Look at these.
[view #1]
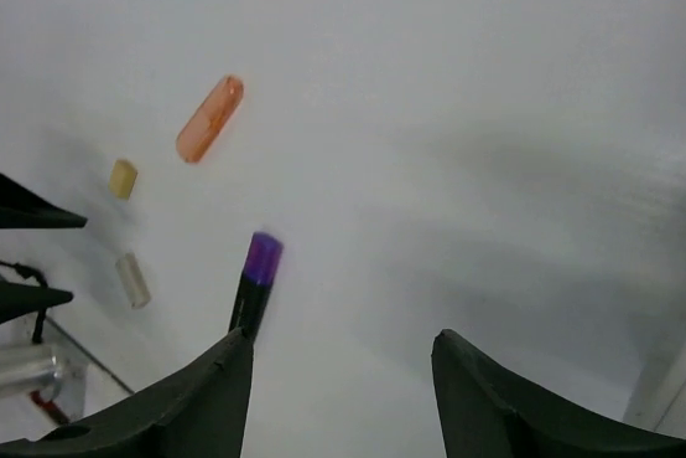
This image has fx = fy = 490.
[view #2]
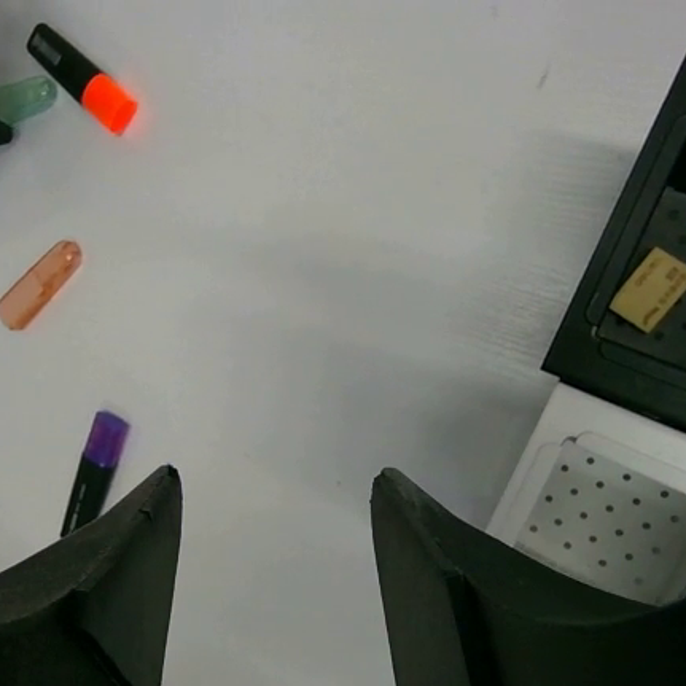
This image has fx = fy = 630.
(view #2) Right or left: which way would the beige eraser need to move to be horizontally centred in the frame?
Left.
